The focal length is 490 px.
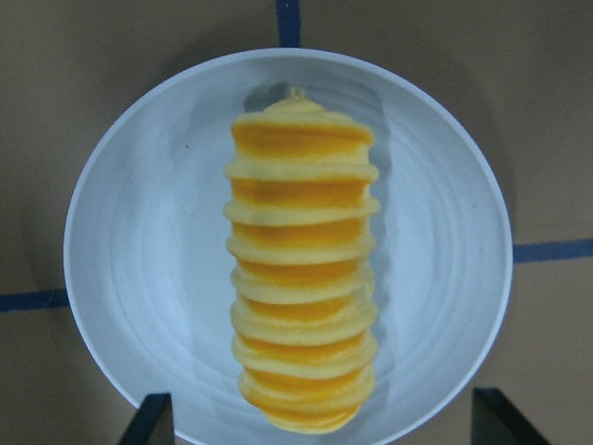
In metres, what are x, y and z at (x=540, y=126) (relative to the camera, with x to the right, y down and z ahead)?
(0.111, -0.044, 0.227)

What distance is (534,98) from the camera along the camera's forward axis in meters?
0.223

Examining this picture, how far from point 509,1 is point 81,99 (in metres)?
0.194

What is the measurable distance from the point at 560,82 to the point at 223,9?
5.97 inches

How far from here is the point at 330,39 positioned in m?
0.217

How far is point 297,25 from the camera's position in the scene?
21.5 cm

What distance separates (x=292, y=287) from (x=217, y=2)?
4.98 inches

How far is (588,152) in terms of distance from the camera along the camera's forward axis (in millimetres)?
230

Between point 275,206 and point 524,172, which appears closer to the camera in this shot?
point 275,206

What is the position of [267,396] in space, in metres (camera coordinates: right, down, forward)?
(-0.013, 0.078, 0.221)

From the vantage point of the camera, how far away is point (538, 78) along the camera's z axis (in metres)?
0.221

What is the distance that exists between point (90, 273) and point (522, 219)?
0.682 ft

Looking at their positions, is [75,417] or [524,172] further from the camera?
[75,417]

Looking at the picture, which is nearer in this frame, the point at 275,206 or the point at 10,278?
the point at 275,206

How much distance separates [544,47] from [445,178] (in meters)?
0.070

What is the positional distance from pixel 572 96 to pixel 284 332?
0.165 m

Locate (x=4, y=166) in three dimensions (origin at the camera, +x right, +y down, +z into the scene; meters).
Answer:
(-0.142, -0.027, 0.236)

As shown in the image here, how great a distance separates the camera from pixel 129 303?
0.244 meters

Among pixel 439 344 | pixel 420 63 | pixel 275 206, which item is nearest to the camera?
pixel 275 206

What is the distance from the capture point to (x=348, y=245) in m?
0.200

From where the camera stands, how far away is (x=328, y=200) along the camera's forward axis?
19.2cm

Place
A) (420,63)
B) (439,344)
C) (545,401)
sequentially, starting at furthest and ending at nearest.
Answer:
(545,401), (439,344), (420,63)

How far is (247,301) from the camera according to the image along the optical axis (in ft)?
0.690
